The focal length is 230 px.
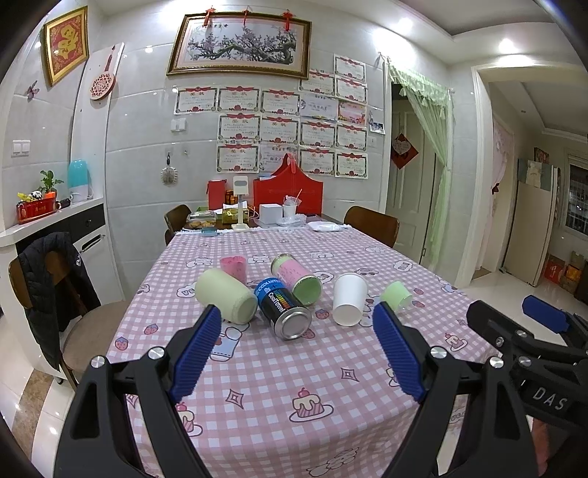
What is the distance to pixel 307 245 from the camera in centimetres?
81.9

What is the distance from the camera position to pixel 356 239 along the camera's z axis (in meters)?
0.93

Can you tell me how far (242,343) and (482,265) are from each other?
3548 millimetres

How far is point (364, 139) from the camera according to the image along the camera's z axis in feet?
5.09

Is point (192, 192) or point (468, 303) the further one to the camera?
point (192, 192)

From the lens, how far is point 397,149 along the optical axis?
7.522 ft

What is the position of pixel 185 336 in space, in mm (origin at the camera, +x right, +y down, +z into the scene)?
(-48, 39, 84)

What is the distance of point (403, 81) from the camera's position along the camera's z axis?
4.694ft

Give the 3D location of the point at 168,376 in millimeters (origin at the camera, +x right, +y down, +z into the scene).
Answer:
(-47, 48, 64)

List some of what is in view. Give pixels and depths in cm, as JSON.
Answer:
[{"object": "cream cup", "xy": [226, 300], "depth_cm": 35.5}, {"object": "pink cup", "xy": [233, 268], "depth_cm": 47.1}, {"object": "small green cup", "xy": [396, 295], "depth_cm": 41.1}, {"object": "counter", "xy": [257, 371], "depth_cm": 28.0}, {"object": "blue can", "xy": [283, 307], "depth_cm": 33.7}, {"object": "pink-green container", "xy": [297, 279], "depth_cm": 43.4}]

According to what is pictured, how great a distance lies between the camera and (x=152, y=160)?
1170 millimetres

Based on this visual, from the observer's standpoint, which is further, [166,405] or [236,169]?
[236,169]

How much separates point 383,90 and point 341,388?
201.8 cm

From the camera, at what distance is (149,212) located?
1267 millimetres

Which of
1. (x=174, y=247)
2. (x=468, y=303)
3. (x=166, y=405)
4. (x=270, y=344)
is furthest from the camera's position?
(x=174, y=247)

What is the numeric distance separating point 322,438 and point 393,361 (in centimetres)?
19.0

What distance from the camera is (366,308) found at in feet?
1.46

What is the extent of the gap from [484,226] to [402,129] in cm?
143.5
